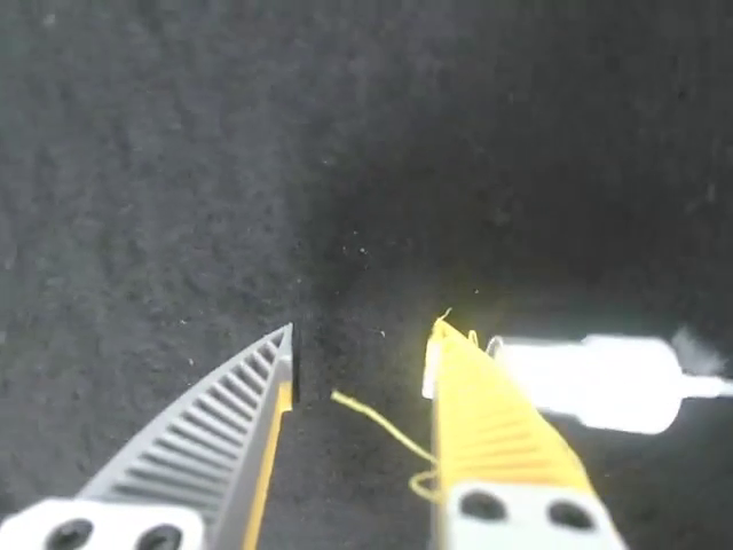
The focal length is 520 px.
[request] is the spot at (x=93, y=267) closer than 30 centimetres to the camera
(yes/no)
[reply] Yes.
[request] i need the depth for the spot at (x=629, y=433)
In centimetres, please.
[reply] 14.4 centimetres.
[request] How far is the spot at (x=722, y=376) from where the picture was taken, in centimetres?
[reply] 13.7 centimetres.
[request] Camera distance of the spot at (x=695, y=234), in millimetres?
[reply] 121 millimetres.
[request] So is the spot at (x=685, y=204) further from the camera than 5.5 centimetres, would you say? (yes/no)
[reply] Yes.
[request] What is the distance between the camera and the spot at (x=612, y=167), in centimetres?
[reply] 11.5 centimetres.
